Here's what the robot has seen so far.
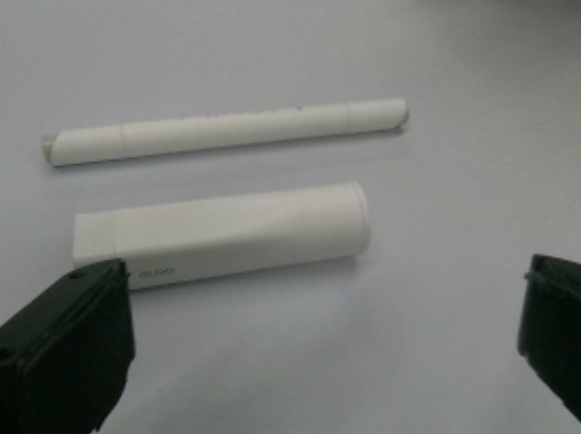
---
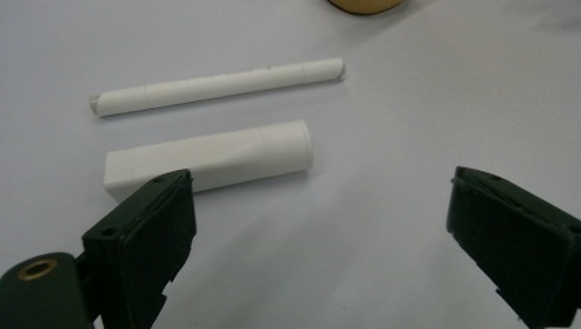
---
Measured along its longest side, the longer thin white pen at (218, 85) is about 14.4 centimetres.
